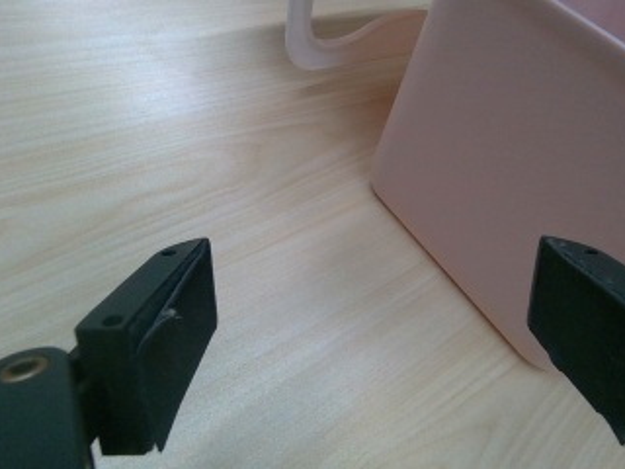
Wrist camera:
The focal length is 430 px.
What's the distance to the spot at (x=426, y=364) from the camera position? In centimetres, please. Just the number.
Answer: 19.6
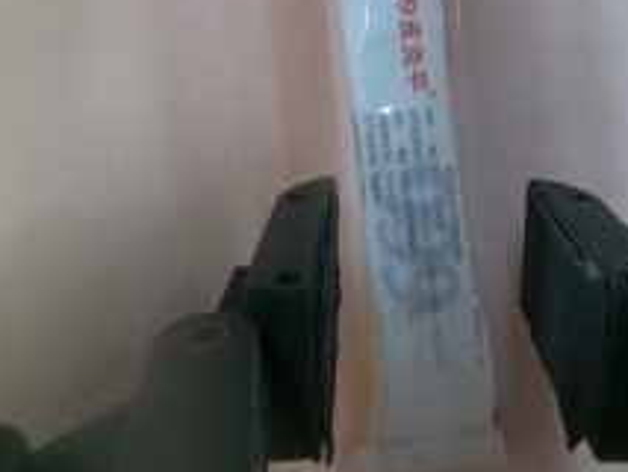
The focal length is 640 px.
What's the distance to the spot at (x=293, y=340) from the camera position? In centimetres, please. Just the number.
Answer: 7.9
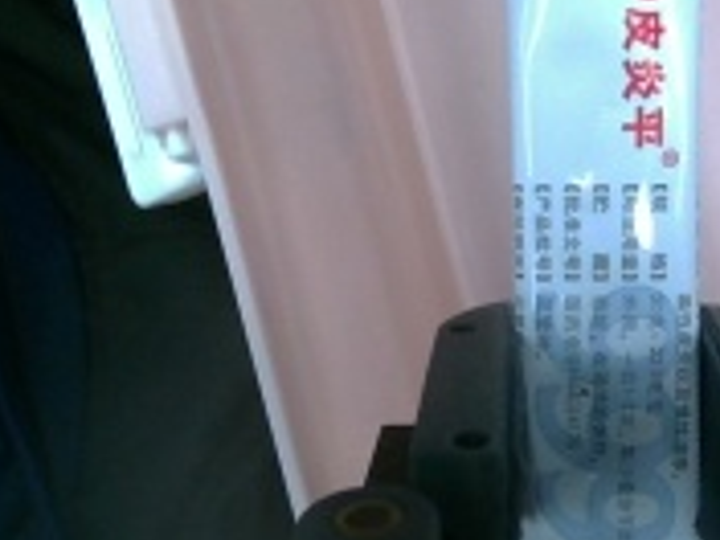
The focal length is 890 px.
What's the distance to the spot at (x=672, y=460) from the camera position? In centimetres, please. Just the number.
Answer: 9.3
